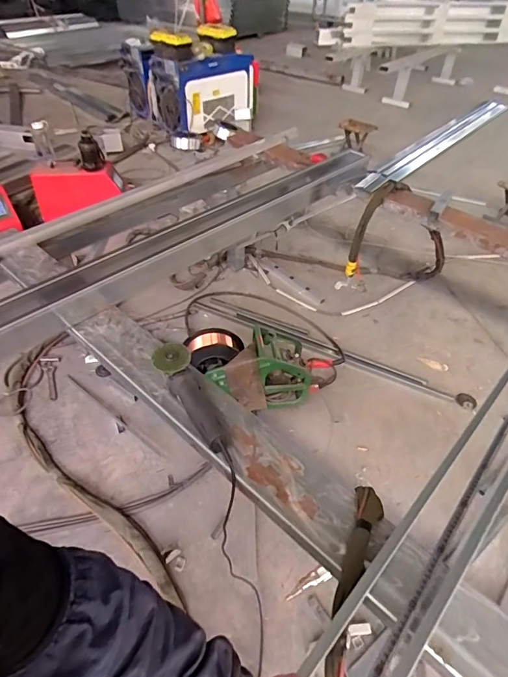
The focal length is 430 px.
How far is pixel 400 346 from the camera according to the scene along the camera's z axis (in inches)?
84.36

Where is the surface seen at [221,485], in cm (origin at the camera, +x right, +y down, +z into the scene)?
(-11.8, 53.1, 156.4)

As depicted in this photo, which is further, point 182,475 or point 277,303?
point 277,303

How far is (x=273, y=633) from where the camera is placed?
125.5 centimetres

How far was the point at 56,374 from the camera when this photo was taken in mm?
1898

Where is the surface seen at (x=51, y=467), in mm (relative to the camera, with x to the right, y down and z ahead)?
(-740, 472, 1585)

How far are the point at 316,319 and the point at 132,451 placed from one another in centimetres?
113.1

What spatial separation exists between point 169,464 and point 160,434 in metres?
0.134

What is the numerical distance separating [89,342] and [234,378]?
1.947 ft

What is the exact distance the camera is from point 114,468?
5.300ft

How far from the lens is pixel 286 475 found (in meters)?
0.927

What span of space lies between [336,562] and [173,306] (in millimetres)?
1639

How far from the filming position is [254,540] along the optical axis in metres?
1.460

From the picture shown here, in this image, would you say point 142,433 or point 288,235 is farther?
point 288,235

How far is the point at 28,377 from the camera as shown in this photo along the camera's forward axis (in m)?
1.856

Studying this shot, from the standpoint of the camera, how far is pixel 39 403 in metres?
1.779

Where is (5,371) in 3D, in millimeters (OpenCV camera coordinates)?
(-1074, 145, 1872)

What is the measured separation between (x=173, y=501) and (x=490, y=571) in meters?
1.077

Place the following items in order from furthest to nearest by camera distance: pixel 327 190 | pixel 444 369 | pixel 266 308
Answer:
pixel 266 308, pixel 444 369, pixel 327 190

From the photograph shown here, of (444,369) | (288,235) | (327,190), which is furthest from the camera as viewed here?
(288,235)

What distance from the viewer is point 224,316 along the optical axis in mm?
2222

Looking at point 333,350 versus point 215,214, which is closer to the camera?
point 215,214

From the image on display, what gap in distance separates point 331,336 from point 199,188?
94.1cm
